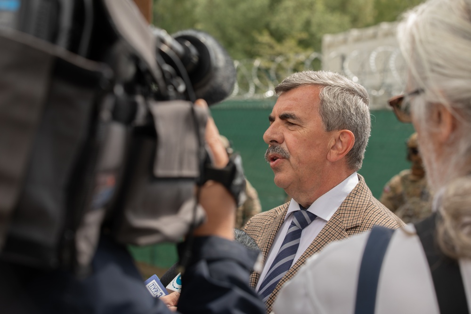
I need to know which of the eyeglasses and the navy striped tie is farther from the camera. the navy striped tie
